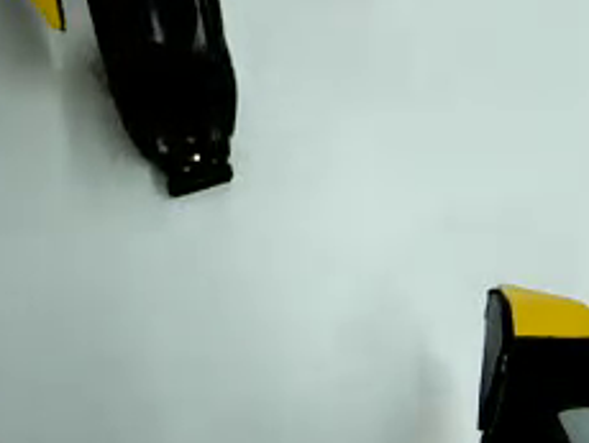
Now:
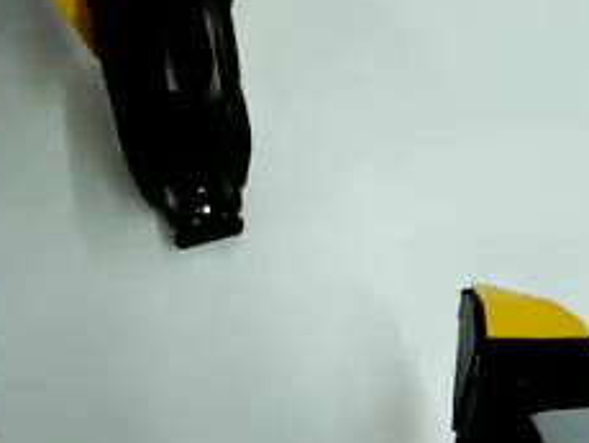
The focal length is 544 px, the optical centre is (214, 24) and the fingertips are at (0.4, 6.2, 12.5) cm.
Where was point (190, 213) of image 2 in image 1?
[181, 161]
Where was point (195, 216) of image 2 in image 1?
[186, 164]
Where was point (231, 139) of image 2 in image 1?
[218, 88]
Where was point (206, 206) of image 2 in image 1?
[196, 154]
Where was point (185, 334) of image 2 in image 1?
[180, 285]
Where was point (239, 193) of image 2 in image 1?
[227, 141]
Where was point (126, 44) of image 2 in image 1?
[113, 1]
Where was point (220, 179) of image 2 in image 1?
[209, 128]
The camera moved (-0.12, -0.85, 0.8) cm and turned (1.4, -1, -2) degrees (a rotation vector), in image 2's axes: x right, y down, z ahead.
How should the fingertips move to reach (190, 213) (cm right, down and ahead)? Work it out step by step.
Match in image 1: (181, 161)
Lens distortion: too large to triangulate
Estimated depth ≈ 18.0 cm
Right of the camera ≈ -0.8 cm
Down from the camera ≈ 6.5 cm
Offset = (right, down, depth) − fingertips = (-0.8, 6.5, 18.0) − (0.4, 6.2, 12.5) = (-1.2, 0.3, 5.5) cm
Between the fingers? no
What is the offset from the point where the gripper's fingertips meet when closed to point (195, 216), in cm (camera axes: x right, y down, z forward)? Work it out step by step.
Match in image 1: (186, 164)
Lens distortion: too large to triangulate
Estimated depth ≈ 18.0 cm
Right of the camera ≈ -0.7 cm
Down from the camera ≈ 6.6 cm
Offset = (right, down, depth) − fingertips = (-0.7, 6.6, 18.0) − (0.4, 6.2, 12.5) = (-1.1, 0.4, 5.5) cm
Between the fingers? no
